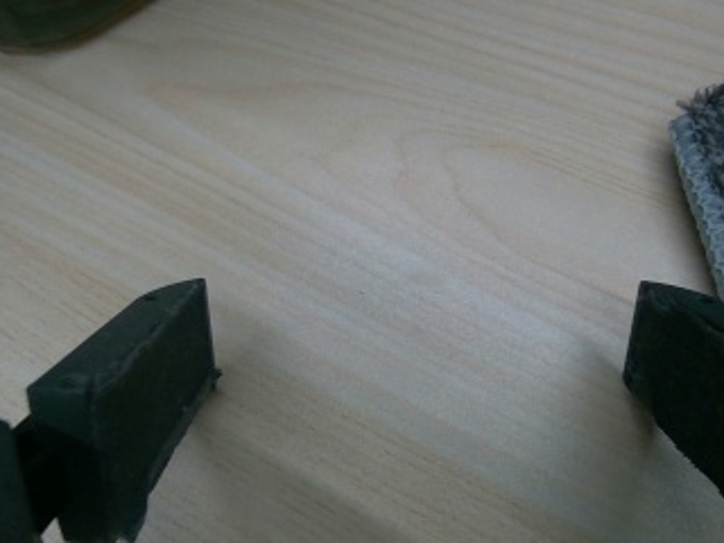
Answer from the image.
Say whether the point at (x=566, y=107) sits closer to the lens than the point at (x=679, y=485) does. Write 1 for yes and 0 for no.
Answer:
0
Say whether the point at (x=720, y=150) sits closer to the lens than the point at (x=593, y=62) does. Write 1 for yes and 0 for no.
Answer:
1
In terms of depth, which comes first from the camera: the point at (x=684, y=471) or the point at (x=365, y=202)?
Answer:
Between the point at (x=365, y=202) and the point at (x=684, y=471), the nearer to the camera turns out to be the point at (x=684, y=471).
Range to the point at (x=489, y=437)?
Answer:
Measured from the camera, the point at (x=489, y=437) is 95 mm away.
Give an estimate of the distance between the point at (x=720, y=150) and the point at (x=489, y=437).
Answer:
Measured in 3D, the distance from the point at (x=720, y=150) to the point at (x=489, y=437) is 84 mm.
